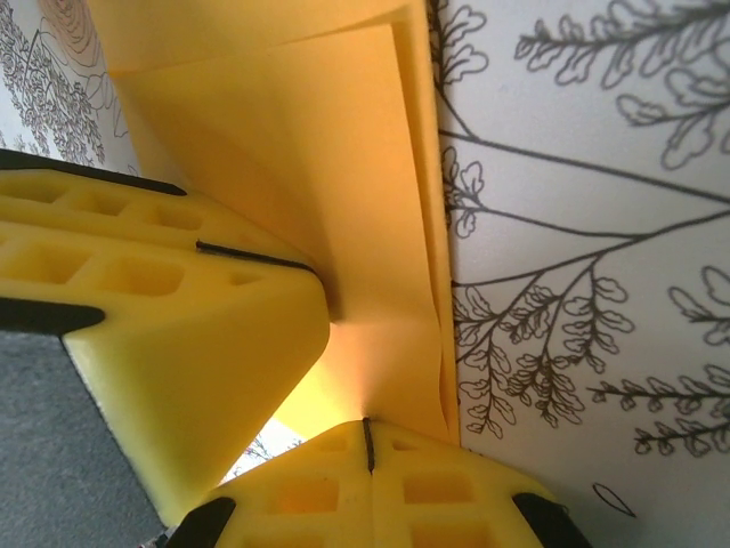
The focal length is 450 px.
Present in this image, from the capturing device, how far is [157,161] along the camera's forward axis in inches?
4.25

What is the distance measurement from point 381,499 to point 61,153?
0.543 ft

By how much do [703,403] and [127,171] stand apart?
13.7cm

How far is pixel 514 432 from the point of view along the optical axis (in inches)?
2.64

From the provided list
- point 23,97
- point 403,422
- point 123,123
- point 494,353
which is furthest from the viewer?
point 23,97

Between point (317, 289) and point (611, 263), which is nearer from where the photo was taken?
point (611, 263)

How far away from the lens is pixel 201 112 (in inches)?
3.40

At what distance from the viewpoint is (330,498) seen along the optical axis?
70 mm

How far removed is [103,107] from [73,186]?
0.052 meters

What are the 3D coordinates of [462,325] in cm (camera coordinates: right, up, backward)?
(1.4, -0.8, -6.6)

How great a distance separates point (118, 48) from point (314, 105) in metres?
0.066

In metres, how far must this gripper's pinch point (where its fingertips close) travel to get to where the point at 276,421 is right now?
0.042

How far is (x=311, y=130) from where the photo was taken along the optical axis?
6.8 cm

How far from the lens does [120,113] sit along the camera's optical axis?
11.4 cm

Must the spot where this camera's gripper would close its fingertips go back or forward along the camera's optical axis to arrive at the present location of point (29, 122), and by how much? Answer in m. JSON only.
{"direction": "forward", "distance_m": 0.076}

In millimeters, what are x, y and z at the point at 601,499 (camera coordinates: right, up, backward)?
(32, -31, -61)

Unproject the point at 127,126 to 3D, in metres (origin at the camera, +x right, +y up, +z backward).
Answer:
(-0.062, 0.038, -0.113)

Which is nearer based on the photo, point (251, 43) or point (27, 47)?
point (251, 43)

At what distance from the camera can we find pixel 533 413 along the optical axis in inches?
2.49

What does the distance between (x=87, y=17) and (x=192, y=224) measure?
64 millimetres

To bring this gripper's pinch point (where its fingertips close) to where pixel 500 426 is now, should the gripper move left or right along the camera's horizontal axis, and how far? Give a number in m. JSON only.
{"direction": "right", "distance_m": 0.019}

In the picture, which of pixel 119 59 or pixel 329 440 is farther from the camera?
pixel 119 59

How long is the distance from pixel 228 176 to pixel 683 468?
86 mm

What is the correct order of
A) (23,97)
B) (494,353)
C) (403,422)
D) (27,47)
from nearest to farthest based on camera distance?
(494,353) → (403,422) → (27,47) → (23,97)

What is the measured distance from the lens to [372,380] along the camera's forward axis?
0.277 feet

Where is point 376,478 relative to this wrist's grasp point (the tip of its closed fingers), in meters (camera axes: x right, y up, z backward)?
(0.000, 0.004, 0.026)

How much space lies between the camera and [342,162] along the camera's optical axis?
6.6cm
